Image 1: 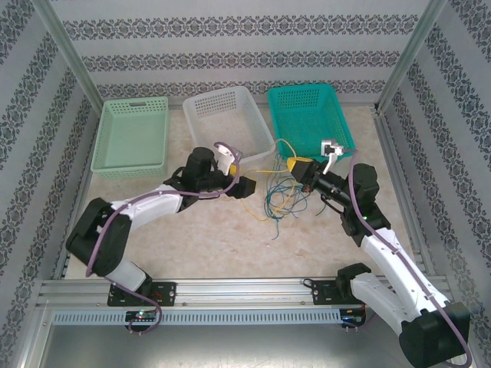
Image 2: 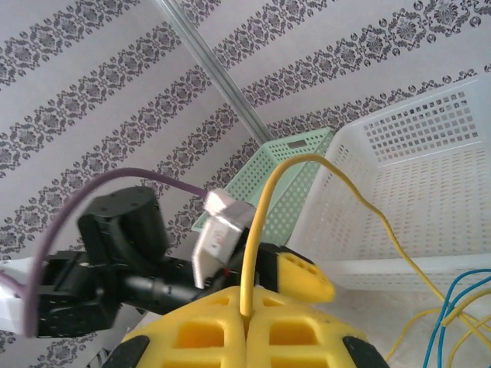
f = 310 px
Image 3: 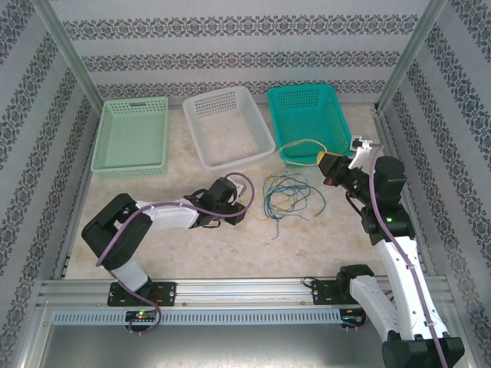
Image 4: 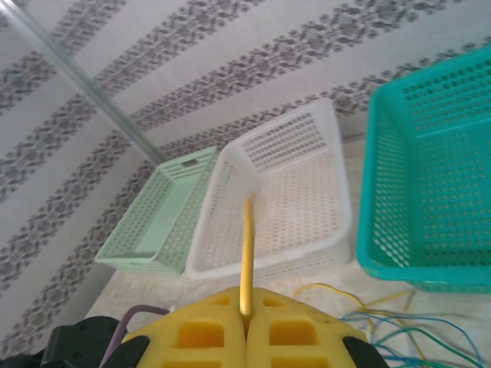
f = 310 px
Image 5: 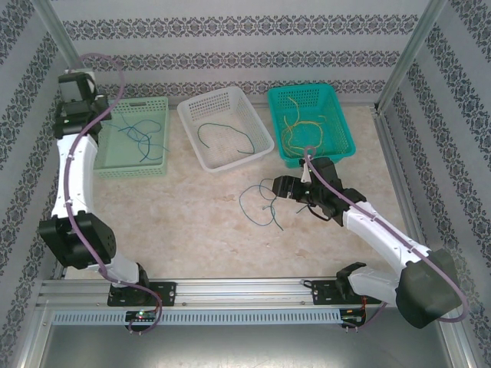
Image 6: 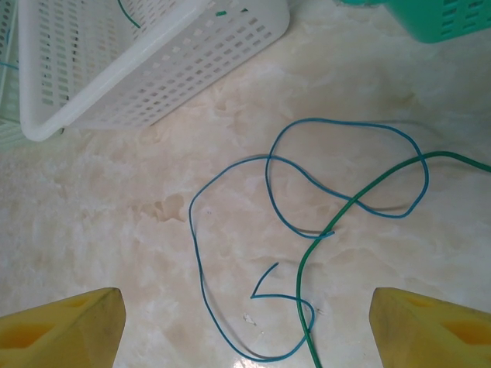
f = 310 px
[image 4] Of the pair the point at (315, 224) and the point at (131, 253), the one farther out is the point at (131, 253).
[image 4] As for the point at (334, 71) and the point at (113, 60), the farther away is the point at (113, 60).
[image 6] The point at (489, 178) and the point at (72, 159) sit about 44.4cm from each other.
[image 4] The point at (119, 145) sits 92.5cm from the camera.
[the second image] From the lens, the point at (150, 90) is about 80.1cm away.
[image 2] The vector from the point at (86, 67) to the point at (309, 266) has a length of 70.3cm.
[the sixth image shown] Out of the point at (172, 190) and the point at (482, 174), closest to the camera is the point at (482, 174).
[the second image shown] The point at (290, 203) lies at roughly 61.4cm from the camera.
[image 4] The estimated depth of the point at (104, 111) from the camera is 89.3cm.
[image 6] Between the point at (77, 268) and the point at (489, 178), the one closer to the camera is the point at (489, 178).
